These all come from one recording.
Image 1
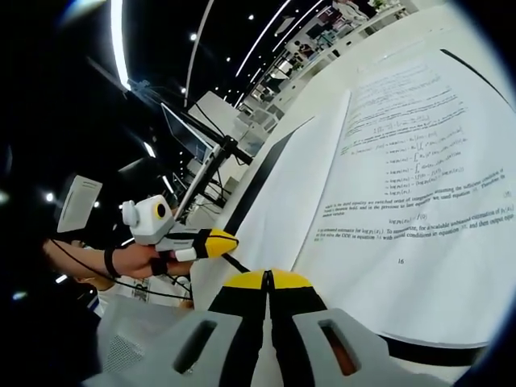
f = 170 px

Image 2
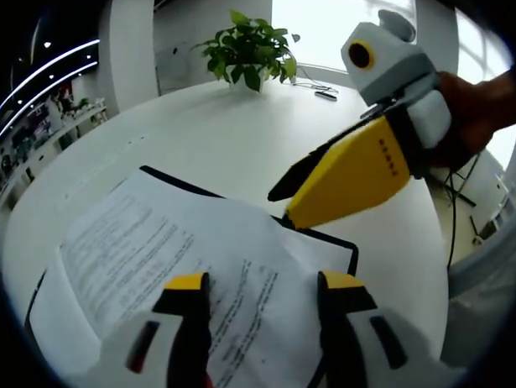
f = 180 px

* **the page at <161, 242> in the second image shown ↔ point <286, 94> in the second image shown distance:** 71.3 centimeters
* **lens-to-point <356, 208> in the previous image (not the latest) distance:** 10.2 centimeters
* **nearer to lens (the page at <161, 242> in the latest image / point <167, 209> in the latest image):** the page at <161, 242> in the latest image
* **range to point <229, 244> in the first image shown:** 24.7 centimeters
